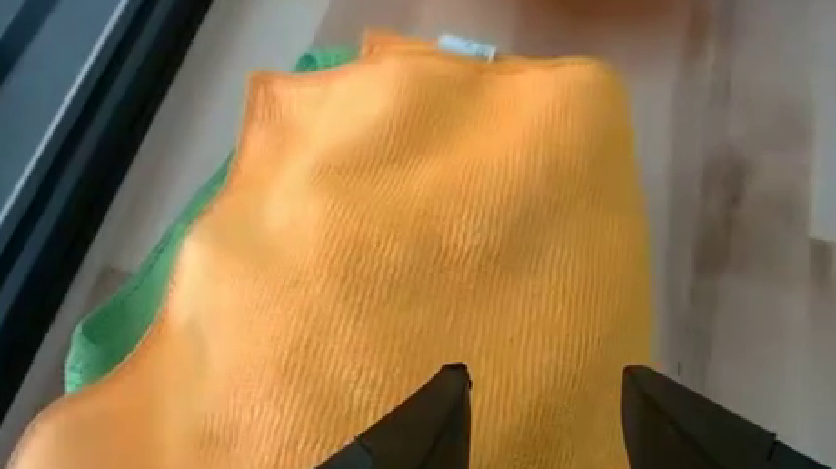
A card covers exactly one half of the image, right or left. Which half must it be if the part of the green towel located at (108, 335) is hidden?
left
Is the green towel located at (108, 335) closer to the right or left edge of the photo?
left
